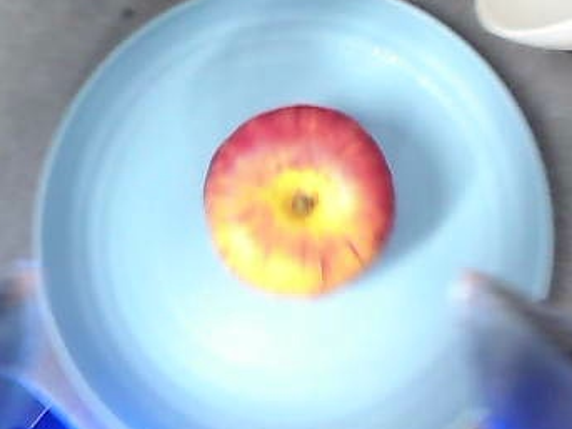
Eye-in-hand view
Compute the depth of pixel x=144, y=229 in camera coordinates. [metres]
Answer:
0.317 metres
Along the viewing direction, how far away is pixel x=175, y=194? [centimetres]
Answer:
31.9 centimetres
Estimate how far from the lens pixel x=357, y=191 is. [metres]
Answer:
0.247 metres
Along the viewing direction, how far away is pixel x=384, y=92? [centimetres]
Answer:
31.2 centimetres
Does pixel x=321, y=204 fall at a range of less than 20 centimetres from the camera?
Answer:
No
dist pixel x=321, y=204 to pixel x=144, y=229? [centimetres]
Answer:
10.0 centimetres
